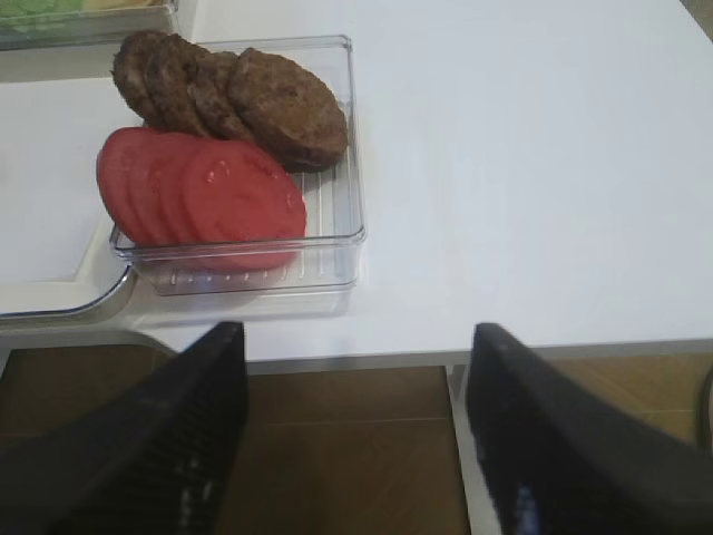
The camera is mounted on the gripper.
Let me know the depth of the spot at pixel (393, 301). Give it in cm. A rough figure will do. Say it as you would aloud.
Answer: Thirty-one centimetres
distance the spot at pixel (685, 427) and the spot at pixel (684, 412)
Give it in cm. A rough figure will do. Say it as you would aloud.
Answer: Three centimetres
Estimate how far from the lens the spot at pixel (517, 68) is. Give it in cm. A rough figure will do. Say it as you would aloud.
Answer: Forty-four centimetres
Give me the depth of the spot at pixel (594, 192). Give it in cm. A rough figure will do. Say it as you would aloud.
Answer: Thirty-six centimetres
Which is closer: the spot at pixel (572, 402), the spot at pixel (684, 412)?
Answer: The spot at pixel (572, 402)
Give me the range from the camera to the spot at pixel (30, 207). Give it in cm. A rough figure will do. Say it as you would aloud.
Answer: Thirty-six centimetres
